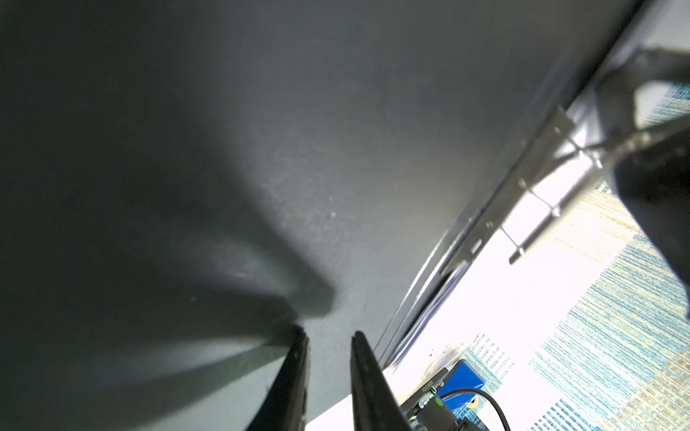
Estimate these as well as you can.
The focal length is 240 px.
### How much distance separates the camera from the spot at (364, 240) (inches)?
It's 3.1 in away.

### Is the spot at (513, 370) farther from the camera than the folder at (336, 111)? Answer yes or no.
yes

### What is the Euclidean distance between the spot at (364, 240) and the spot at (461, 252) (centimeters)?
They're about 9.4 cm apart.

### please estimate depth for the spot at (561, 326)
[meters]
The spot at (561, 326) sits about 0.569 m away.

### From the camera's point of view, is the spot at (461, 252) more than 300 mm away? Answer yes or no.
no

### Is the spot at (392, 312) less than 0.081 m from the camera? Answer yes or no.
no

